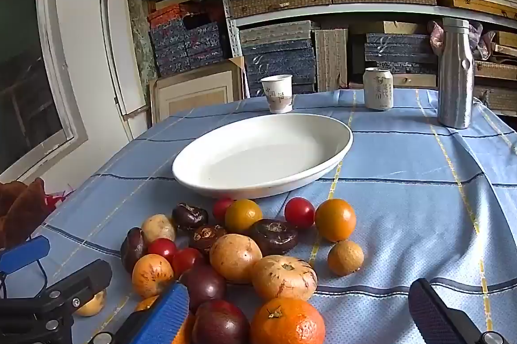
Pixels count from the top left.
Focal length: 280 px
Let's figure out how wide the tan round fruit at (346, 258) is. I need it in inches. I'd say 1.2 in.
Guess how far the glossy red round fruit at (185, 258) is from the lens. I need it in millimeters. About 218 mm from the camera.
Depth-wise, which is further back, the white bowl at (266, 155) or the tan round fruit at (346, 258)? The white bowl is more distant.
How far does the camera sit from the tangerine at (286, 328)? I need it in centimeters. The camera is 14.3 cm from the tangerine at (286, 328).
